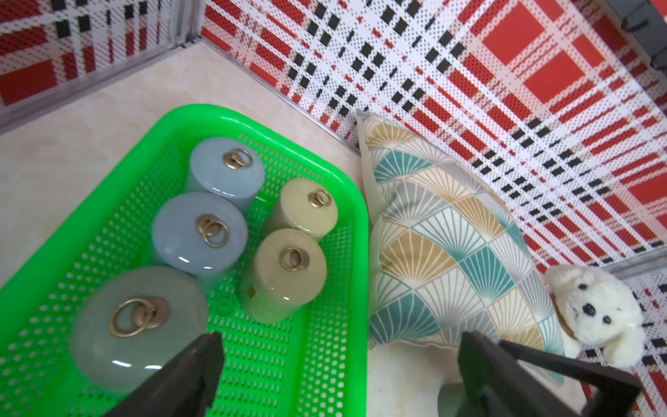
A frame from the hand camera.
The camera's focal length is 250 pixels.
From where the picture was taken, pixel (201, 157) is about 274 mm away.
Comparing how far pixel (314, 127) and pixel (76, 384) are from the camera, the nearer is pixel (76, 384).
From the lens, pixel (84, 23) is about 358 mm away.
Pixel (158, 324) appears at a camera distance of 182 mm.
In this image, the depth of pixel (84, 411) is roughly 210 mm.
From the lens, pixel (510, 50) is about 450 mm away.
